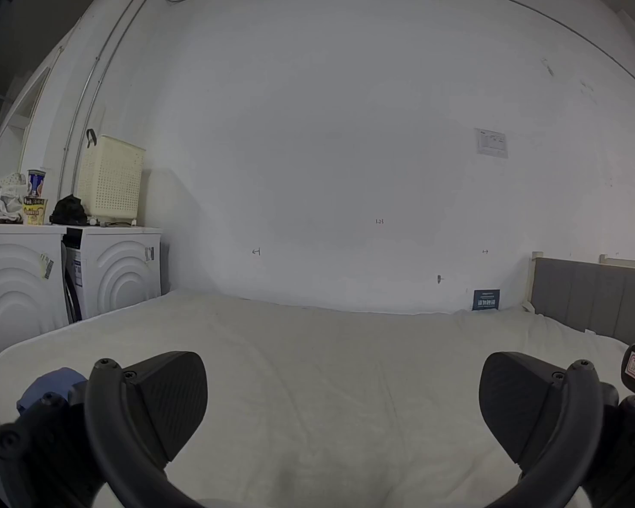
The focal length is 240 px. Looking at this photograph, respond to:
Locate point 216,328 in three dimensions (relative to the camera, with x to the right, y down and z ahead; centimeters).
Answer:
(-36.4, 27.0, 81.6)

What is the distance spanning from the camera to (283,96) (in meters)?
1.23

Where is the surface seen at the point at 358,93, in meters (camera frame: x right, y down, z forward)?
(0.218, -0.901, 1.169)

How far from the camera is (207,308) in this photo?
1.00m

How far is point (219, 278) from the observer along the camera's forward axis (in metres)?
1.35

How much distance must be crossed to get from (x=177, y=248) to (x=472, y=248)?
1732 mm

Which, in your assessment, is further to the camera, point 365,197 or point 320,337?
point 365,197

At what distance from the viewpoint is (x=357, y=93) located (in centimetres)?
117.0

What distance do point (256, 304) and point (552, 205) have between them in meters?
1.85

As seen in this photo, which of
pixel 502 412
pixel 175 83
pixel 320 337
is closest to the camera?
pixel 502 412

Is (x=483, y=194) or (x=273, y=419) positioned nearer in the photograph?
(x=273, y=419)

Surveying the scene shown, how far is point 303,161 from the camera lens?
48.79 inches

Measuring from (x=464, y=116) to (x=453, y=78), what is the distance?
0.935ft

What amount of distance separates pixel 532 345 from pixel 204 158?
185.4cm

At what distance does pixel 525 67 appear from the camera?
0.96m

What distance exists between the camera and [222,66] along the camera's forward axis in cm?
127.6

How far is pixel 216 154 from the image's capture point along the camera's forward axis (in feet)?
4.31

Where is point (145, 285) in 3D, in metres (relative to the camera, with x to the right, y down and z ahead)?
(-0.953, 0.190, 1.144)

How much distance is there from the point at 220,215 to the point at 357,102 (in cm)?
100.7

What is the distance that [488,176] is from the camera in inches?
43.29

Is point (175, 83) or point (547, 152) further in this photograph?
point (175, 83)

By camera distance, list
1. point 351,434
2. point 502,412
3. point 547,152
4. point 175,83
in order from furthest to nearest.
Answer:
1. point 175,83
2. point 547,152
3. point 351,434
4. point 502,412

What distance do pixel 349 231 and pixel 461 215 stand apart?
2.029 feet
